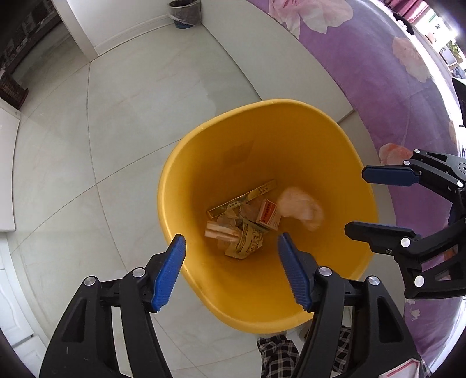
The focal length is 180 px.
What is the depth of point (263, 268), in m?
0.28
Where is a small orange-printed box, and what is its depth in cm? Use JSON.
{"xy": [268, 217], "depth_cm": 34.1}
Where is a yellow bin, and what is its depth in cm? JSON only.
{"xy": [233, 294], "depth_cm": 18.4}
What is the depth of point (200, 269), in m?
0.17
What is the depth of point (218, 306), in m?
0.14
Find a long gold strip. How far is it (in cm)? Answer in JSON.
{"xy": [243, 200], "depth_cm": 35.8}
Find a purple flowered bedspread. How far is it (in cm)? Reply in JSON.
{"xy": [363, 76], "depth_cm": 15.2}
